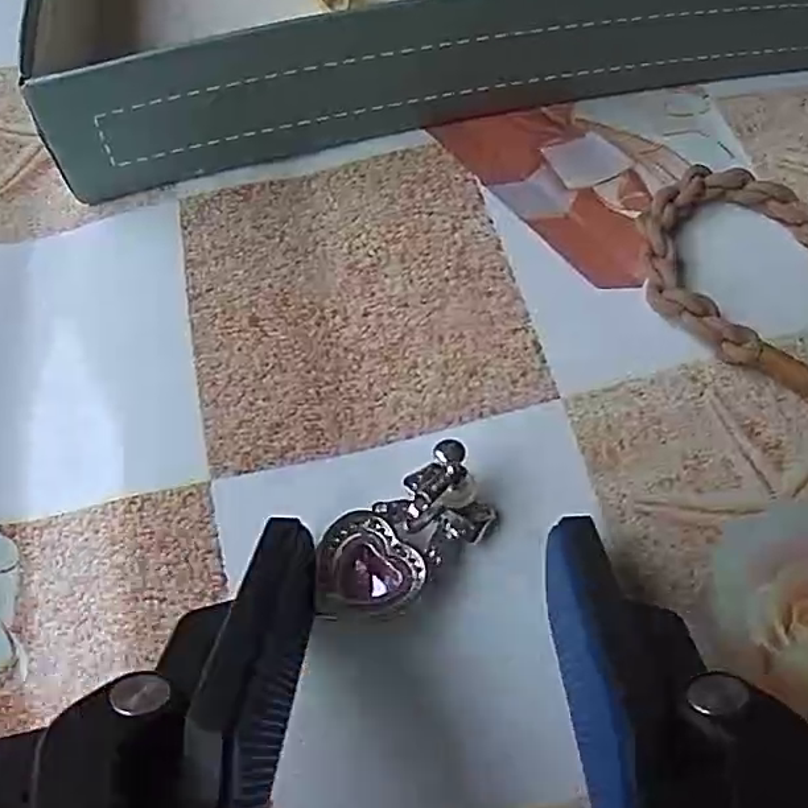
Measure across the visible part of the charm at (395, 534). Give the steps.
Actual span ≈ 1.5 cm
Edges: (373, 505), (428, 578)
Span in pixels = √((428 - 373)² + (578 - 505)²) = 91 px
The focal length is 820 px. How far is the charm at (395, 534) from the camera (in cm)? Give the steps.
Distance from the camera = focal length × actual span / span in pixels = 820 × 1.5 / 91 = 13.5 cm
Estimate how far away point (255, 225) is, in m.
0.17
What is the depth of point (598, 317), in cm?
15.3
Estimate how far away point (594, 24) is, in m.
0.16
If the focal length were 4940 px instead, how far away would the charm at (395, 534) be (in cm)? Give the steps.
Distance from the camera = focal length × actual span / span in pixels = 4940 × 1.5 / 91 = 81.4 cm
